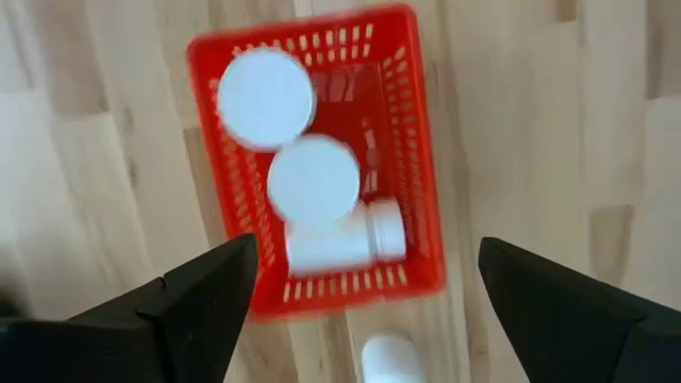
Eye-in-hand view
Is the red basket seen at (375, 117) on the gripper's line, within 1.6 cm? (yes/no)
No.
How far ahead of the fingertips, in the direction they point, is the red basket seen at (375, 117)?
It's 13.4 cm.
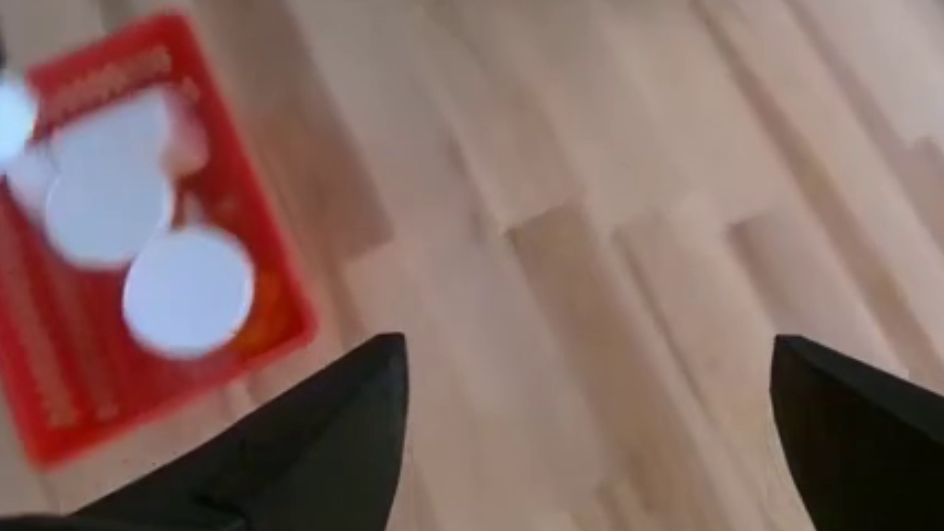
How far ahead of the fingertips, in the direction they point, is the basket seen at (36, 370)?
It's 14.0 cm.
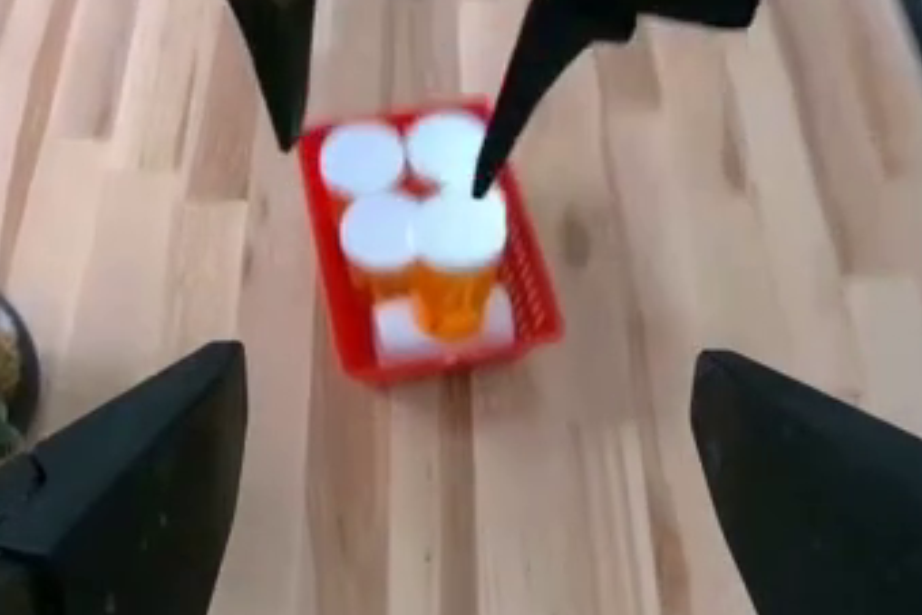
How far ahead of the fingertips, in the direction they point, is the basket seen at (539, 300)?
It's 31.8 cm.
